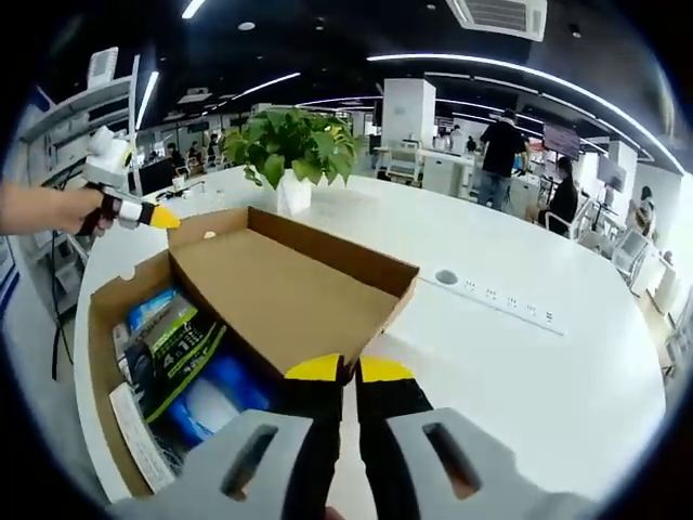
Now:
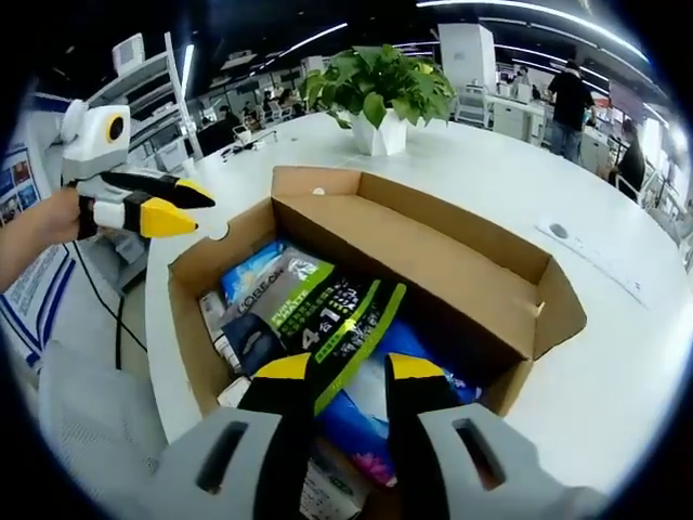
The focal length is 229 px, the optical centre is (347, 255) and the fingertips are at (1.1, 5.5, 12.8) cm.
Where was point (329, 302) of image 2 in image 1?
[185, 337]
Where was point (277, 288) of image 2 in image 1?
[162, 324]
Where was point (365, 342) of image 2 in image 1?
[197, 366]
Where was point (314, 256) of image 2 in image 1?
[189, 302]
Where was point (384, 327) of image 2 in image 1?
[208, 357]
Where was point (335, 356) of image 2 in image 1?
[179, 374]
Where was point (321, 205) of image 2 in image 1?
[202, 251]
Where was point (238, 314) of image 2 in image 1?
[135, 342]
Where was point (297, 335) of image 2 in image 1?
[162, 358]
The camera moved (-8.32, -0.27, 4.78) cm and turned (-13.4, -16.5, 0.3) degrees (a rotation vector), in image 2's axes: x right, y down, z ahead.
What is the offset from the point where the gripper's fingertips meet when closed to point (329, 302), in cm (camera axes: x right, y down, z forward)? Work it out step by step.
Same point in image 1: (185, 337)
Lens distortion: too large to triangulate
Depth ~ 16.8 cm
Right of the camera = (x - centre x) * depth / focal length = (329 - 347) * 16.8 / 229 = -1.3 cm
Down from the camera = (y - centre y) * depth / focal length = (302 - 255) * 16.8 / 229 = 3.4 cm
From the fingertips = (right, down, depth) - fingertips = (-1.3, 3.4, 16.8) - (1.1, 5.5, 12.8) = (-2.4, -2.1, 4.0) cm
Between the fingers? no
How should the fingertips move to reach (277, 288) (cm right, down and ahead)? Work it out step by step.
Same point in image 1: (162, 324)
Lens distortion: too large to triangulate
Depth ~ 20.6 cm
Right of the camera ~ -6.5 cm
Down from the camera ~ 3.1 cm
From the fingertips = (right, down, depth) - fingertips = (-6.5, 3.1, 20.6) - (1.1, 5.5, 12.8) = (-7.6, -2.4, 7.8) cm
Between the fingers? no
